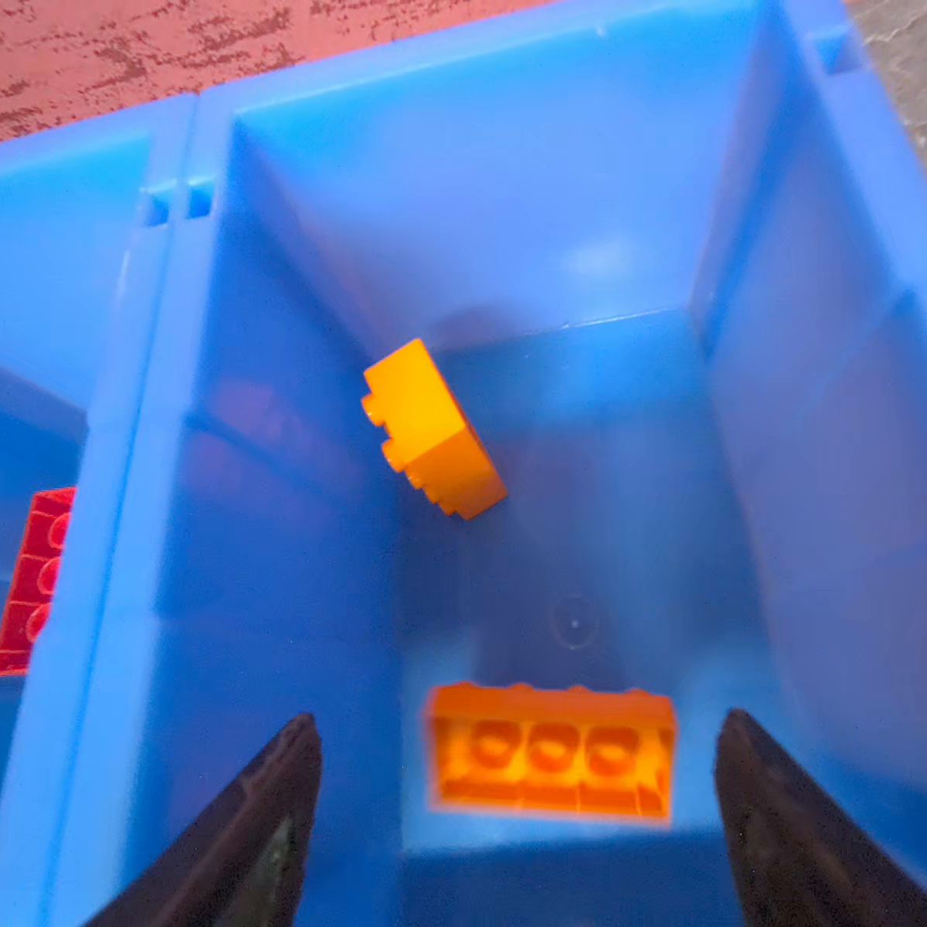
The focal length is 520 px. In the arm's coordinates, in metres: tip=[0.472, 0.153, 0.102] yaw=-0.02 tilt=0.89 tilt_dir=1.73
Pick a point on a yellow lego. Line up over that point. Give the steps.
Yellow lego: at (435, 449)
Going straight down, the gripper lands at: (558, 721)
Gap right in the picture: about -0.024 m
Gap up in the picture: about 0.066 m
Picture right, in the arm's axes = (cos(yaw), sin(yaw)) = (cos(-0.02), sin(-0.02)) = (1.000, -0.020)
Picture up, in the arm's axes = (-sin(yaw), cos(yaw)) = (0.020, 1.000)
Move = gap right * picture right + gap up * picture up = -0.024 * (1.000, -0.020) + 0.066 * (0.020, 1.000) = (-0.023, 0.066) m
Target = tip + move = (0.472, 0.153) + (-0.023, 0.066) = (0.449, 0.219) m
Length of the move = sqrt((-0.023)^2 + 0.066^2) = 0.070 m
Lined up already (within 0.02 m)? 0.070 >= 0.02, so no
